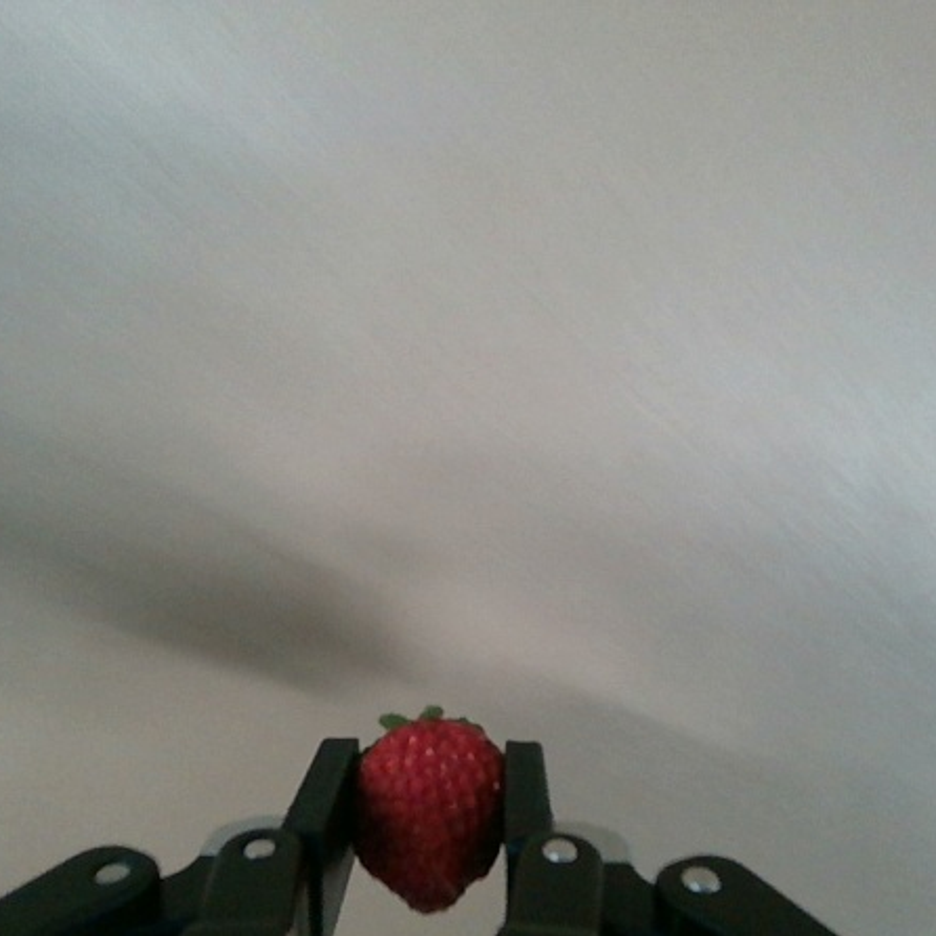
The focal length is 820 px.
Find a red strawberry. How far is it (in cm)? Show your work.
Pixel: (429, 781)
Opposite edges: (358, 807), (501, 812)
Size in pixels = √((501 - 358)² + (812 - 807)²) = 143 px
True size ≈ 2.5 cm
Distance from the camera = focal length · true size / size in pixels = 820 · 2.5 / 143 = 14.3 cm
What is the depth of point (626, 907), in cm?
11.2
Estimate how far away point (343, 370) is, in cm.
19.4
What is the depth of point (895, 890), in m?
0.23
